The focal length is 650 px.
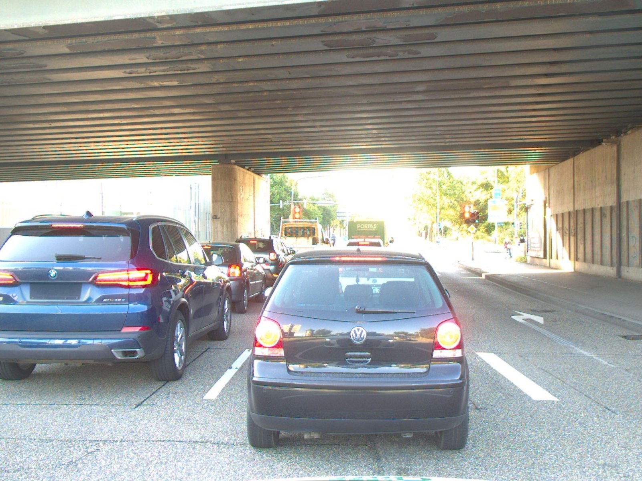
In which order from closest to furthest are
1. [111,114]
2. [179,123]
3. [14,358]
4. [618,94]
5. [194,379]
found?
[14,358] < [194,379] < [618,94] < [111,114] < [179,123]

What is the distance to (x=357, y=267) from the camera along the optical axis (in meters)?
4.64

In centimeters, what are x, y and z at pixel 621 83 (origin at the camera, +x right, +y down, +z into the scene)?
(737, -368, 1560)

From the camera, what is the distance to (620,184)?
2126 cm

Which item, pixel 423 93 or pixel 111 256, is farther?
pixel 423 93

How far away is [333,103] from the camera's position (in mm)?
17740

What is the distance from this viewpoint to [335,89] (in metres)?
16.3

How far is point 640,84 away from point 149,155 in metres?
20.5

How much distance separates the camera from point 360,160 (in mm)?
32119

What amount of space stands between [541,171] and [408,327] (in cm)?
3018

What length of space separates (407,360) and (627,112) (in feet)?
59.5

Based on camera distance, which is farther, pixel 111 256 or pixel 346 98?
pixel 346 98

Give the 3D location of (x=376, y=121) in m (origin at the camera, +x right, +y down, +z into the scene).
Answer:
(1.78, -3.63, 20.62)

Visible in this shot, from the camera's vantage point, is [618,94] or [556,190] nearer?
[618,94]

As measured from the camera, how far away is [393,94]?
17.0 metres

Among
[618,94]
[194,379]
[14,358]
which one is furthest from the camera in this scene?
[618,94]

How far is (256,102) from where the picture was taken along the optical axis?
17911mm

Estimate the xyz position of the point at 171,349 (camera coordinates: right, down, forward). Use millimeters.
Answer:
(-1550, 1081, 6810)

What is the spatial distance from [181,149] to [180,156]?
462 cm

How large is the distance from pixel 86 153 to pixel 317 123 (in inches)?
491

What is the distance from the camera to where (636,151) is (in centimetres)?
1982

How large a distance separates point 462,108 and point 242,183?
1542 centimetres

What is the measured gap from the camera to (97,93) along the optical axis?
1675cm
